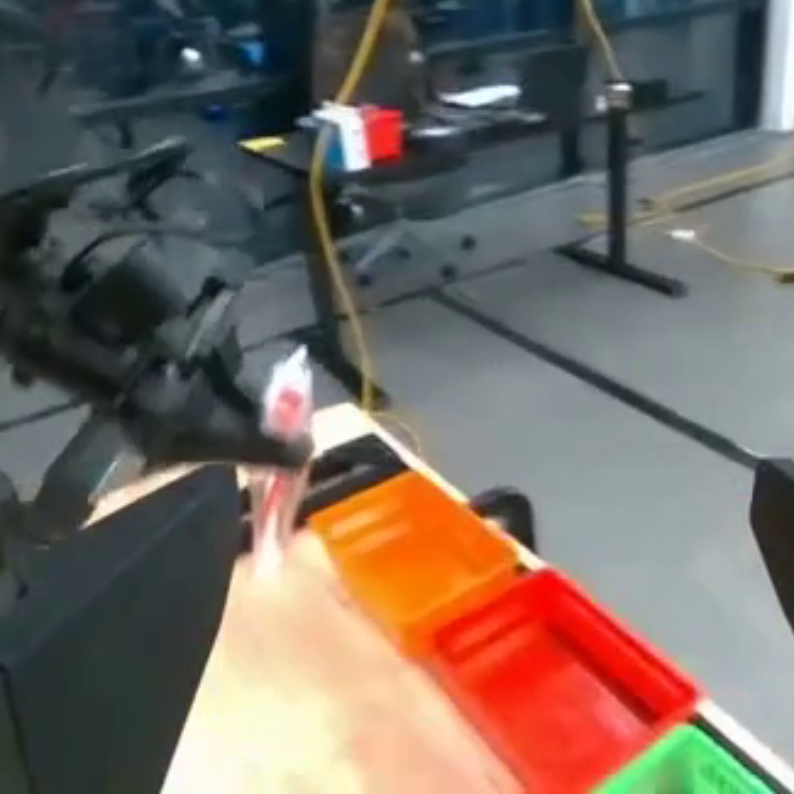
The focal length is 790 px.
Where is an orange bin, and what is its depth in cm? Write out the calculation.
Location: (423, 560)
Edge pixels: (355, 595), (466, 507)
Size in pixels = √((466 - 355)² + (595 - 507)²) = 142 px
Actual size ≈ 11.5 cm
Distance = focal length × actual size / size in pixels = 790 × 11.5 / 142 = 64.0 cm
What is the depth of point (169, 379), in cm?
36.0
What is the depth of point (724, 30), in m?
4.99
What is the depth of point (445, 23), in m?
4.01
